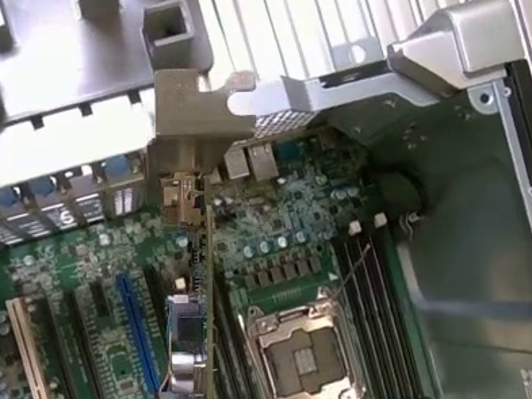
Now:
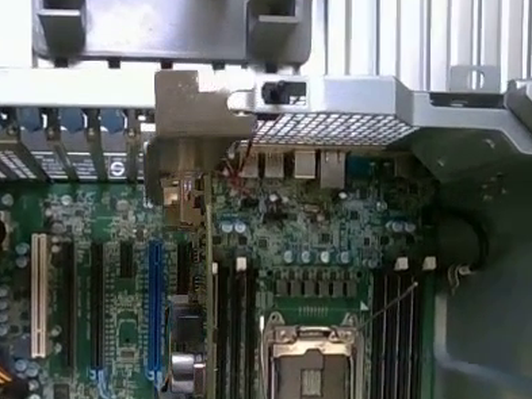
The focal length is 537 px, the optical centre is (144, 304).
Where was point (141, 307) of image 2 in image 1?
[126, 338]
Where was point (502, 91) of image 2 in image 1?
[384, 56]
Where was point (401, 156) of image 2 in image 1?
[322, 129]
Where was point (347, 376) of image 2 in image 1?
[336, 346]
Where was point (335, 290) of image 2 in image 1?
[300, 269]
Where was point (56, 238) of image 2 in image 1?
[29, 298]
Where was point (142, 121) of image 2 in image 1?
[70, 176]
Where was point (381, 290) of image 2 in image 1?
[343, 256]
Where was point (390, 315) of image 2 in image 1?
[359, 277]
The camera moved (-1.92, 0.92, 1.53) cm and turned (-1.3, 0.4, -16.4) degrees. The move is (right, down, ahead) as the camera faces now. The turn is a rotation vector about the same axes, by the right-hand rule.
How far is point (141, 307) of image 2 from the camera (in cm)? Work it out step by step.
In image 1: (126, 338)
Lens distortion: small
With the camera's turn undone = (126, 338) rotated by (1.3, -0.4, 16.4) degrees = (115, 319)
Parallax in x = 115 - 141 = -26 px
Pixels from centre = 115 - 144 = -29 px
Depth = (focal length * move right - pixels from centre * move ahead) / parallax = (537 * (-1.92) - (-29) * 1.53) / (-26) = (-1031.04 - (-44.37)) / (-26) = -986.67 / (-26) = 37.9 cm
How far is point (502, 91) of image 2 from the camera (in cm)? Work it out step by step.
In image 1: (384, 56)
Lens distortion: too large to triangulate
Depth by eye ≈ 25.1 cm
